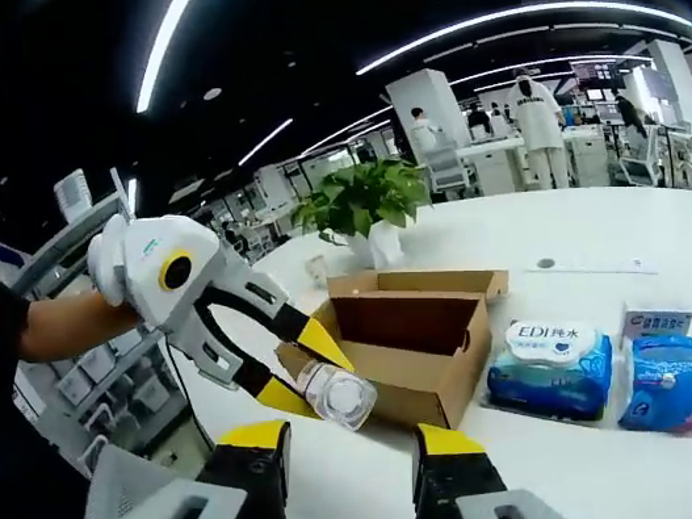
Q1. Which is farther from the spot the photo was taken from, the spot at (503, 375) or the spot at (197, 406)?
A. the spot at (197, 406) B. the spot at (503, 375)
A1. A

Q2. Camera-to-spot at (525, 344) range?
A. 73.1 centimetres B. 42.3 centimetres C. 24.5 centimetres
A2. C

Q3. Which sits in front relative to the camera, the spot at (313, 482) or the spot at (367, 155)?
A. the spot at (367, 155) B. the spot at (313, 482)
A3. B

